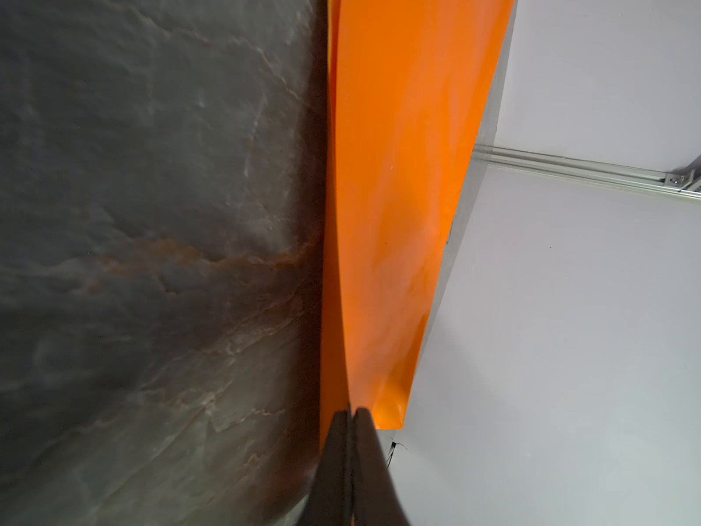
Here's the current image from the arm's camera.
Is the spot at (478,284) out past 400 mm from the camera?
Yes.
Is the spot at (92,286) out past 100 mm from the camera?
No.
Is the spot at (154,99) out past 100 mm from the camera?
No.
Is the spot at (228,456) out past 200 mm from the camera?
No.
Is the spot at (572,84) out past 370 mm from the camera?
Yes.
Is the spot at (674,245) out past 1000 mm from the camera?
No.
